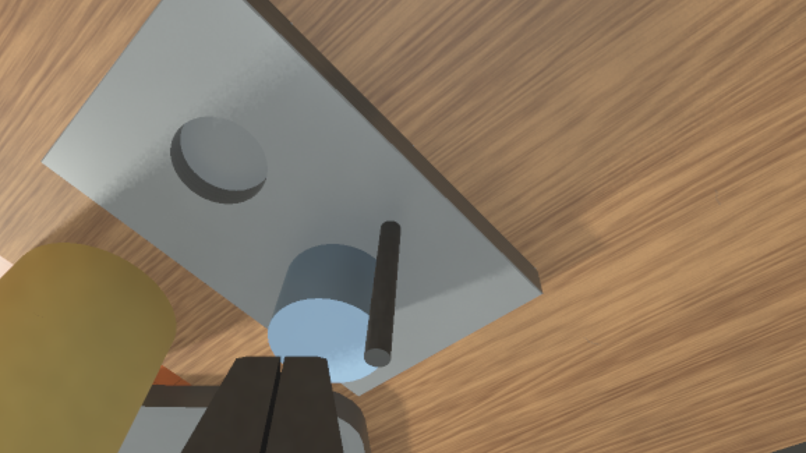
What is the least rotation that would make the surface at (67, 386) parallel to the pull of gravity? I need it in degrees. 1
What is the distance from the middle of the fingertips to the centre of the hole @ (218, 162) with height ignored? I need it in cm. 4.7
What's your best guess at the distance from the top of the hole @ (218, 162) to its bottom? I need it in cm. 0.9
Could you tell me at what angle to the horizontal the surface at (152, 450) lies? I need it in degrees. 0
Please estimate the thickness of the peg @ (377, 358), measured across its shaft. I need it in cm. 0.7
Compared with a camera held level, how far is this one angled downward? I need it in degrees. 55
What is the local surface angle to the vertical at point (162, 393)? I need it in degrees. 0
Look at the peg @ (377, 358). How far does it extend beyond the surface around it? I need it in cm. 5.9
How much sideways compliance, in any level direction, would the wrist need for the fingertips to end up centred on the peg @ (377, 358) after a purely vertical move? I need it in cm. 4.0
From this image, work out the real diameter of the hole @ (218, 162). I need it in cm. 3.3
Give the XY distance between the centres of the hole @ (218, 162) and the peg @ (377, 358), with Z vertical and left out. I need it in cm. 6.3
